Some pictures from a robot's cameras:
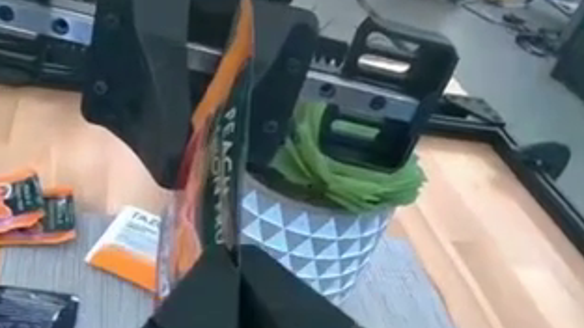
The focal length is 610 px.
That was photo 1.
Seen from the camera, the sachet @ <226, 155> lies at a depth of 0.120 metres.
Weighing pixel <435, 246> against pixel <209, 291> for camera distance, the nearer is pixel <209, 291>.
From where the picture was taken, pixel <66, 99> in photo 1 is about 0.618 metres away.
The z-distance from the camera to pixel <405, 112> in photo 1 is 0.247 metres.
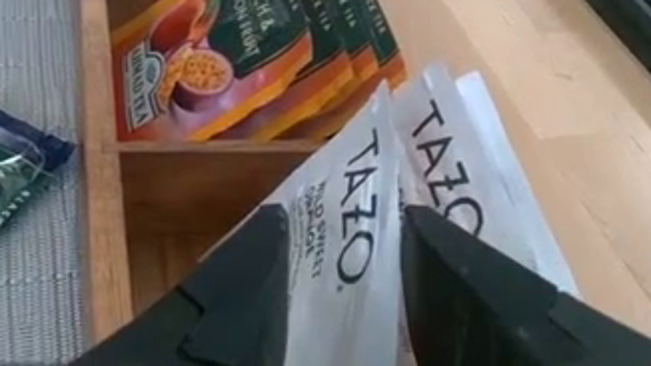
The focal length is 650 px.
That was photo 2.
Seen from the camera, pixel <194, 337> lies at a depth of 0.065 metres.
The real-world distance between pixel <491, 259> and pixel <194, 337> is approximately 0.043 metres.
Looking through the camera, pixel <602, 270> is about 0.248 metres away.
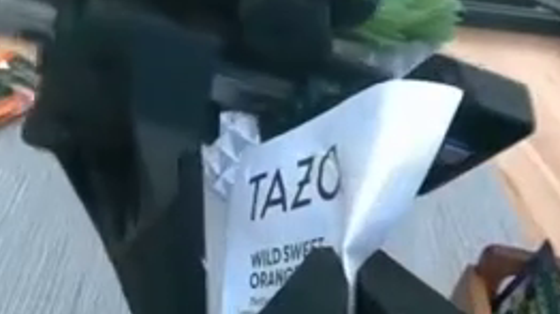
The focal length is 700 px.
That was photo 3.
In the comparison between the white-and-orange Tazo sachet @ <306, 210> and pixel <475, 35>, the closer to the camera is the white-and-orange Tazo sachet @ <306, 210>.
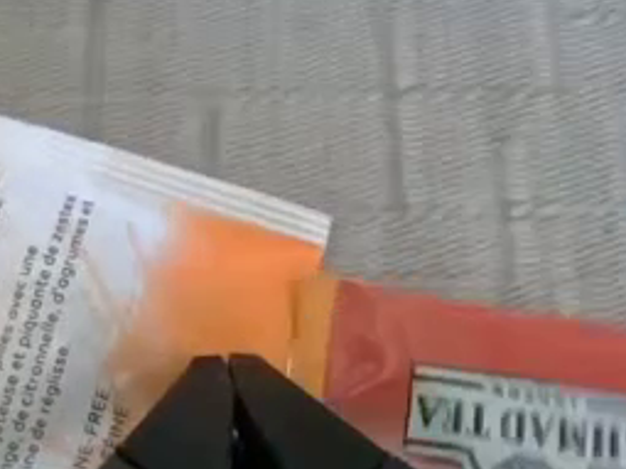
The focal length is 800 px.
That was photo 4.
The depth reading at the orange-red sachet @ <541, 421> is 0.113 metres.
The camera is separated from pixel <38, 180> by 0.115 metres.
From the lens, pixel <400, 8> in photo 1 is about 3.865 metres away.
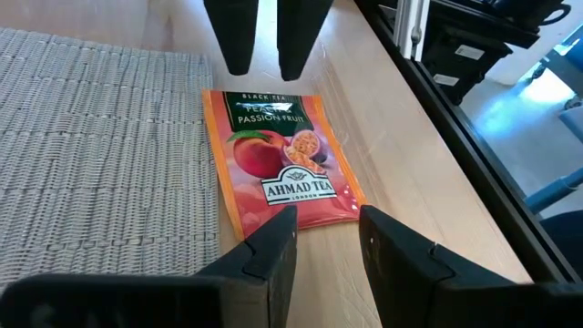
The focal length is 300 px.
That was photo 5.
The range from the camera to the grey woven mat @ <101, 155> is 0.106 metres.
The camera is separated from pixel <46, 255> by 0.082 metres.
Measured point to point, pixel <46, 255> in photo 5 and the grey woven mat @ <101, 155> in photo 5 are 0.037 metres apart.
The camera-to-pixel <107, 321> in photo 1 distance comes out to 0.406 metres.
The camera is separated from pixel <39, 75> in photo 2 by 0.217 metres.
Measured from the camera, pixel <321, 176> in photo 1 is 0.370 metres away.
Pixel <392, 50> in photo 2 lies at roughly 0.174 metres from the camera.
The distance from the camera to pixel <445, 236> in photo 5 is 0.142 metres.
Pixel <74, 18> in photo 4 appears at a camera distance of 0.124 metres.
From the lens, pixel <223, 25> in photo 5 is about 0.135 metres away.
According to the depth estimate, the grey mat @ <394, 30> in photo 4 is 0.132 metres from the camera.
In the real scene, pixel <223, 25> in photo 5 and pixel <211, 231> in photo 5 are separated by 0.094 metres, point to point.
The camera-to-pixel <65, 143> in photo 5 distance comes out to 0.103 metres.
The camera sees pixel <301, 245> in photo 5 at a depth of 0.112 metres.
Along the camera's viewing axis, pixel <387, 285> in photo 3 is 0.091 metres out.
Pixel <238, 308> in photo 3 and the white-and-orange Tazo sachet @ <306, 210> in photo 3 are 0.022 metres apart.
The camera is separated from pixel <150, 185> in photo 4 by 0.118 metres.
